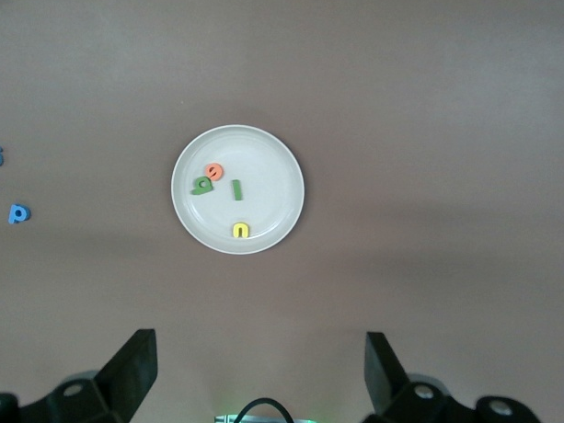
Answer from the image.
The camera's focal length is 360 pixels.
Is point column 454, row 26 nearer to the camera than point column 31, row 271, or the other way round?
point column 454, row 26

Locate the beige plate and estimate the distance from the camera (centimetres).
column 266, row 171, 54.7 cm

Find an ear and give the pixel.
not in view

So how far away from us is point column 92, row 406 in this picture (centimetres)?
about 10.1 cm

